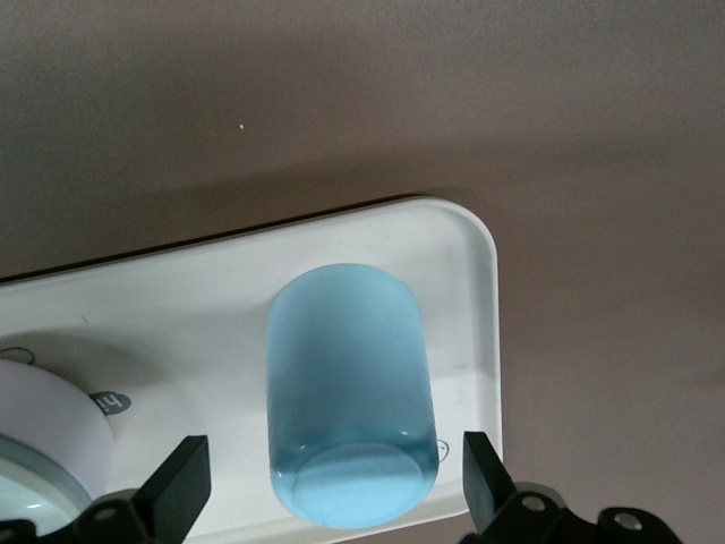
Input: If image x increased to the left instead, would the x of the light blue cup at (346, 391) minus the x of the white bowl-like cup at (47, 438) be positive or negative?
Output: negative
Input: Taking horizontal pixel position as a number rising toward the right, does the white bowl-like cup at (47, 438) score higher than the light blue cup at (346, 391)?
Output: no
